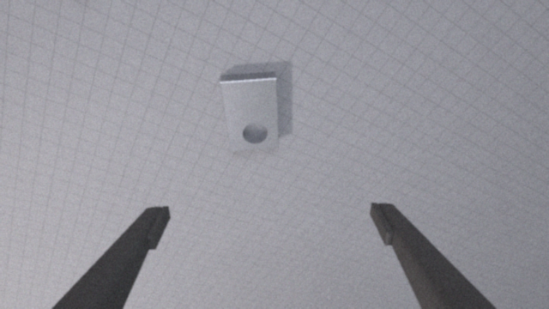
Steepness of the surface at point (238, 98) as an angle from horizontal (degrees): 0 deg
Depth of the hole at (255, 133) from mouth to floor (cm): 1.0 cm
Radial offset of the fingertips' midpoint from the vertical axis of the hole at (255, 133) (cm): 4.9 cm
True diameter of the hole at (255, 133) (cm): 2.0 cm
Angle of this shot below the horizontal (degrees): 52 deg
